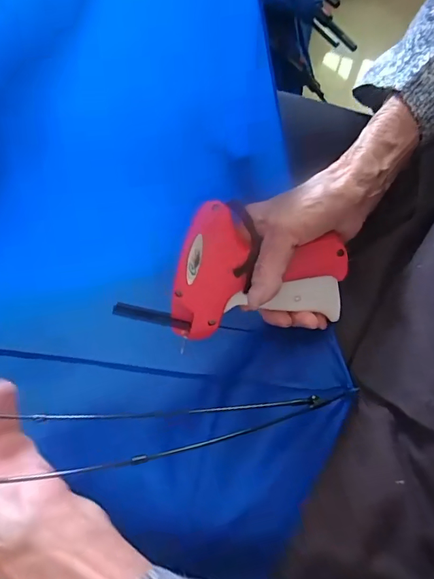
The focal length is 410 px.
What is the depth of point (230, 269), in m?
0.291
